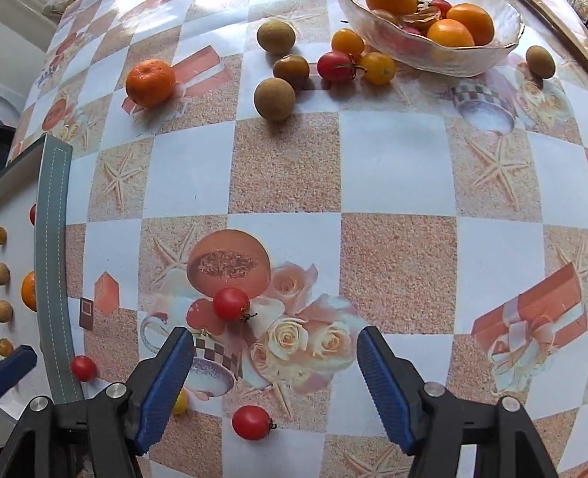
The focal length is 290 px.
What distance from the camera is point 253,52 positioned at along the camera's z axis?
0.180 m

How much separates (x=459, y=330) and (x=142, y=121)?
0.259 metres

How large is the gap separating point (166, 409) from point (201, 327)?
89 mm

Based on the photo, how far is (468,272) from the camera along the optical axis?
0.137m

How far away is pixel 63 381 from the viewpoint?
0.514 ft

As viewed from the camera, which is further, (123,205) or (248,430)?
(123,205)

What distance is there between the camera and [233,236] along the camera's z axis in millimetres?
164

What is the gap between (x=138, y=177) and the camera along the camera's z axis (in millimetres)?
185

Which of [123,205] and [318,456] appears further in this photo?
[123,205]

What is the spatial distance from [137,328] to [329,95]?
0.651ft

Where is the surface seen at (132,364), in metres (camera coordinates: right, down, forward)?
(-0.114, 0.088, 0.168)

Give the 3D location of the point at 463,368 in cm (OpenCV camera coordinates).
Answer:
(9.6, 7.0, 12.9)

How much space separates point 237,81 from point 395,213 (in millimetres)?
137

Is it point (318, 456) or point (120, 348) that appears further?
point (120, 348)

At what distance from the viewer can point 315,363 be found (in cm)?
14.6

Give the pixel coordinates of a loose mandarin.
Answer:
(151, 83)

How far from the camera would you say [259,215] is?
0.163 m

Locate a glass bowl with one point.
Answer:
[493,50]

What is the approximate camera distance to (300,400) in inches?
5.69
